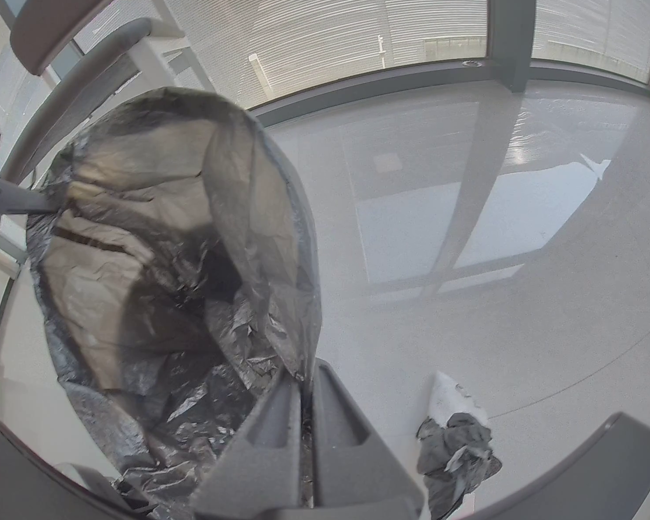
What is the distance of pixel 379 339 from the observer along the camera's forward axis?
36.0cm

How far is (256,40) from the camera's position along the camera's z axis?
520 mm

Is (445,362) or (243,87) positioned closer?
(445,362)

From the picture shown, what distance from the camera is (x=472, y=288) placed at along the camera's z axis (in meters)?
0.354

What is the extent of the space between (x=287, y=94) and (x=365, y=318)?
80.9 centimetres

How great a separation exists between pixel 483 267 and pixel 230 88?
0.941m

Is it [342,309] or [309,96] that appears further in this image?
[309,96]

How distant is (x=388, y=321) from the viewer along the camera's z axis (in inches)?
14.54

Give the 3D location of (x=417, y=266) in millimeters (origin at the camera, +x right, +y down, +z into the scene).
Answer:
(166, 13, 397)

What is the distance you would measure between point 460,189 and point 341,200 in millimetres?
265

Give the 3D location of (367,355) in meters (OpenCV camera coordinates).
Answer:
(0.070, 0.154, 0.354)

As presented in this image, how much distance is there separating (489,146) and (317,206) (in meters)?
0.465

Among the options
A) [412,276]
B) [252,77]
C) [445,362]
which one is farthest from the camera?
[252,77]

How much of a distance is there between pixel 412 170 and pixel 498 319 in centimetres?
35.8

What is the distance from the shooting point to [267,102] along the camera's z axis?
2.366 ft

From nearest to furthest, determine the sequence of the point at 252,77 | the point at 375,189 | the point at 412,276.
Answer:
the point at 412,276 → the point at 375,189 → the point at 252,77

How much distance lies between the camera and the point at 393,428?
0.960 ft

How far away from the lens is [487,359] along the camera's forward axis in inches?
11.82

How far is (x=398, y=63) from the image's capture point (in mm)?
620

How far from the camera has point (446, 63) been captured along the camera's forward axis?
592 millimetres

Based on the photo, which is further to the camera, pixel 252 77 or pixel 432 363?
pixel 252 77

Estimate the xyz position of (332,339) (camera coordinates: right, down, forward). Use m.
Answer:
(0.014, 0.134, 0.379)

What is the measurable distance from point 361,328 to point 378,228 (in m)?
0.198
